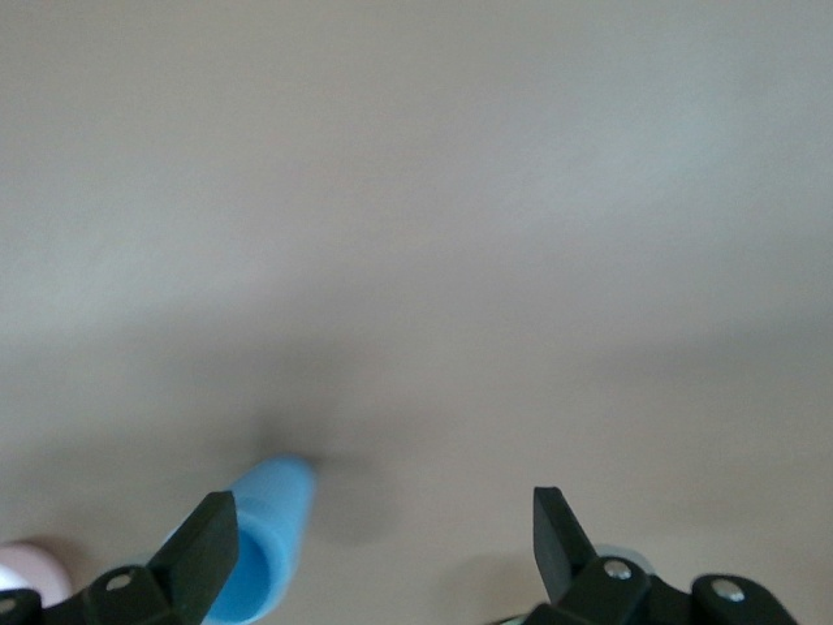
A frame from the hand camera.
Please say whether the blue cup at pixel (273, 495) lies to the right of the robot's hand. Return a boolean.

false

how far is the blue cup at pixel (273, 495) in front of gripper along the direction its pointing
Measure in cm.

about 19.9 cm

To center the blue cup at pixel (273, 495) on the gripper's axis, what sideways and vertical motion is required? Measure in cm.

9.6 cm left; 9.8 cm down

